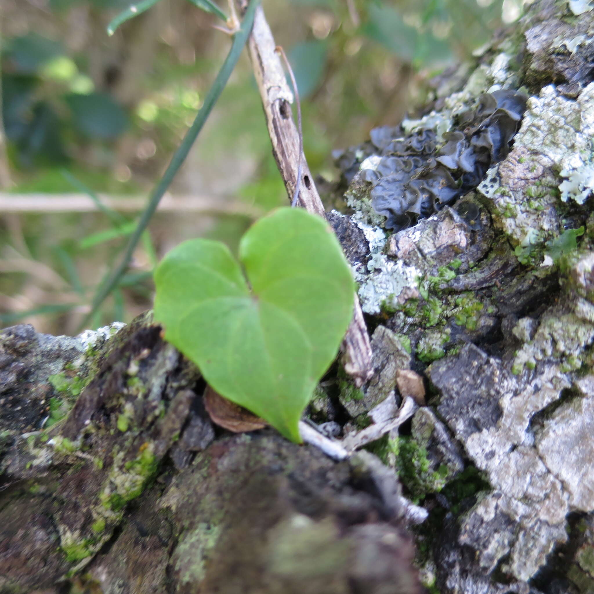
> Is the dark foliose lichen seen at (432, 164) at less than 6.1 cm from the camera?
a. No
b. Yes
a
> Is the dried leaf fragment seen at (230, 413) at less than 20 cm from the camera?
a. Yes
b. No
a
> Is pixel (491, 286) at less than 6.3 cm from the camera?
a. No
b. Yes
a
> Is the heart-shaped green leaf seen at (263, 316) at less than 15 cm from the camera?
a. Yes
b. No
a
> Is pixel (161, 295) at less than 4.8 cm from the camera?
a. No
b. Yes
a
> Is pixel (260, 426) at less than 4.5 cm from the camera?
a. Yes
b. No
b
